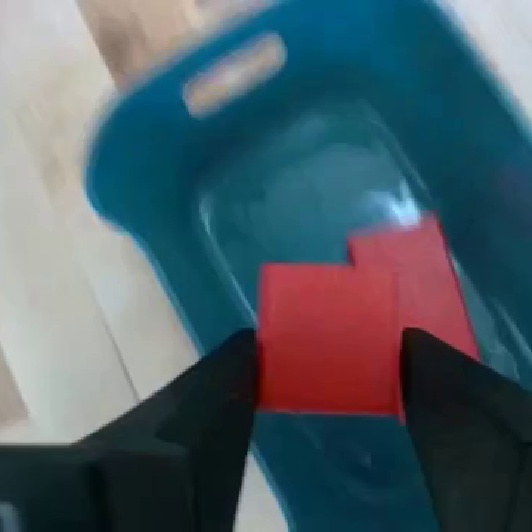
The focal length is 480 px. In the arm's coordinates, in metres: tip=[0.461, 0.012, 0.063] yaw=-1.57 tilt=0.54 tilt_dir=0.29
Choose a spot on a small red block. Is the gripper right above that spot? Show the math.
Small red block: at (330, 355)
Where the gripper would land: (328, 350)
Offset right in the picture ≈ 0.001 m
Offset up in the picture ≈ -0.001 m
Picture right, in the arm's axes = (cos(yaw), sin(yaw)) = (cos(-1.57), sin(-1.57)) = (0.001, -1.000)
Picture up, in the arm's axes = (-sin(yaw), cos(yaw)) = (1.000, 0.001)
Move = offset right * picture right + offset up * picture up = 0.001 * (0.001, -1.000) + (-0.001) * (1.000, 0.001) = (-0.001, -0.001) m
Goal = tip + move = (0.461, 0.012) + (-0.001, -0.001) = (0.460, 0.011) m
Distance to move = sqrt((-0.001)^2 + (-0.001)^2) = 0.001 m
Lined up (within 0.02 m)? 0.001 < 0.02, so yes
